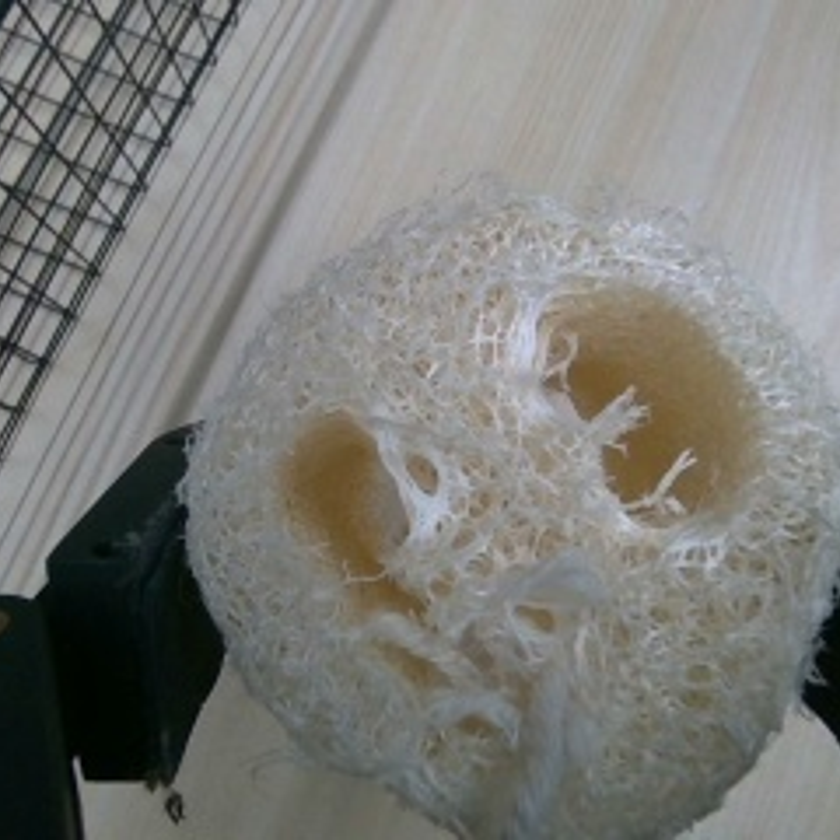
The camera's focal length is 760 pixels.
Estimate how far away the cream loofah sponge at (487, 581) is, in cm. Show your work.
Physical size ≈ 5.6 cm
Endpoints: (372, 777), (685, 247)
Size in the image = √((685 - 372)² + (777 - 247)²) = 616 px
Distance from the camera = focal length · physical size / size in the image = 760 · 5.6 / 616 = 6.9 cm
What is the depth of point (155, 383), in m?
0.20
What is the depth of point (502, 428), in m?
0.07
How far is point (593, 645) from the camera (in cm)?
6.4
